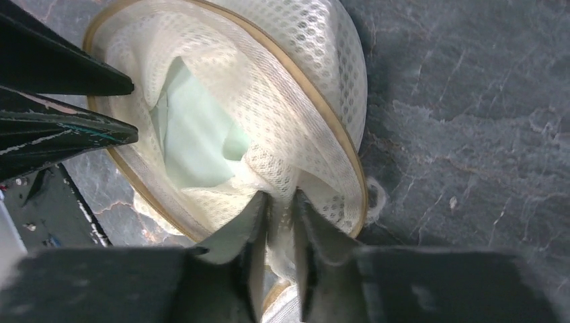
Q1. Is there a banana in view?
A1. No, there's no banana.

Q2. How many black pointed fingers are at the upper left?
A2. There are two black pointed fingers.

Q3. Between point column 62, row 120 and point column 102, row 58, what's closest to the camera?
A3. point column 62, row 120

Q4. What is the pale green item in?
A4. The pale green item is in a white mesh bag.

